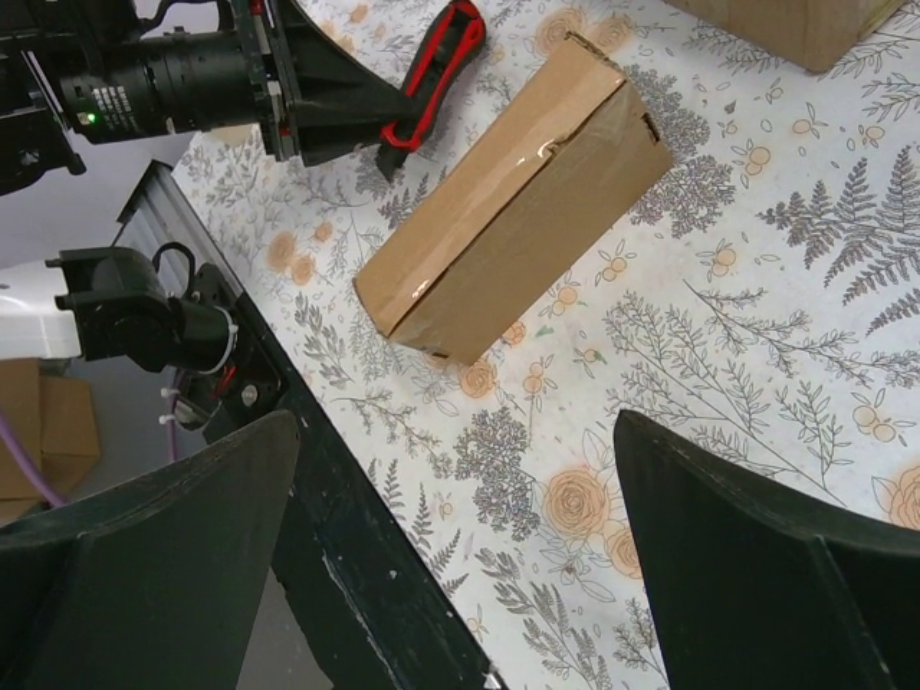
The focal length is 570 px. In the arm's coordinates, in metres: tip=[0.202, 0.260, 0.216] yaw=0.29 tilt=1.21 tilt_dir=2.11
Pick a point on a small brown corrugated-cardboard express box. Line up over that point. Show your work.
Small brown corrugated-cardboard express box: at (572, 151)
Where the gripper would land: (657, 466)
Offset right in the image ≈ -0.005 m
Offset up in the image ≈ 0.148 m
Image right, in the arm's axes = (cos(yaw), sin(yaw)) = (cos(0.29), sin(0.29)) = (0.958, 0.286)
Image up, in the arm's axes = (-sin(yaw), cos(yaw)) = (-0.286, 0.958)
Move = offset right × image right + offset up × image up = -0.005 × (0.958, 0.286) + 0.148 × (-0.286, 0.958) = (-0.047, 0.140) m
Target = tip + move = (0.202, 0.260) + (-0.047, 0.140) = (0.155, 0.400) m
Length of the move = √((-0.047)² + 0.140²) = 0.148 m
Lined up before moving (within 0.02 m)? 0.148 ≥ 0.02, so no
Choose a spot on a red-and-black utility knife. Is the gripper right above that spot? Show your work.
Red-and-black utility knife: at (454, 39)
Where the gripper would land: (657, 466)
Offset right in the image ≈ -0.108 m
Offset up in the image ≈ 0.310 m
Image right, in the arm's axes = (cos(yaw), sin(yaw)) = (cos(0.29), sin(0.29)) = (0.958, 0.286)
Image up, in the arm's axes = (-sin(yaw), cos(yaw)) = (-0.286, 0.958)
Move = offset right × image right + offset up × image up = -0.108 × (0.958, 0.286) + 0.310 × (-0.286, 0.958) = (-0.192, 0.266) m
Target = tip + move = (0.202, 0.260) + (-0.192, 0.266) = (0.010, 0.526) m
Length of the move = √((-0.192)² + 0.266²) = 0.328 m
Lined up (within 0.02 m)? 0.328 ≥ 0.02, so no
